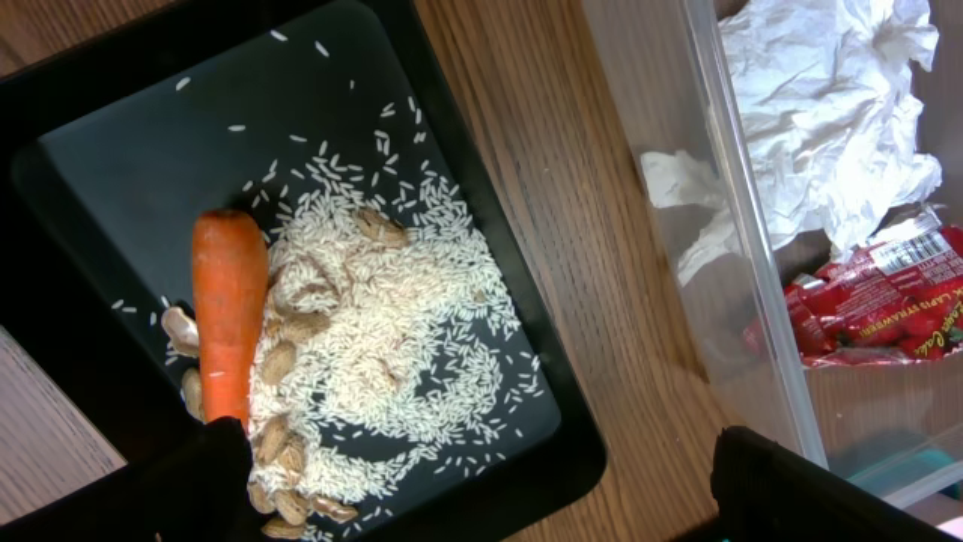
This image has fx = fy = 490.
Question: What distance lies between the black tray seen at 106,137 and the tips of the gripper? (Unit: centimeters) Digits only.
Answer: 20.9

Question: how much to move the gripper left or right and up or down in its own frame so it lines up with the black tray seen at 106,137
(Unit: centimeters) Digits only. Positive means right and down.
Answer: -15.7, -3.4

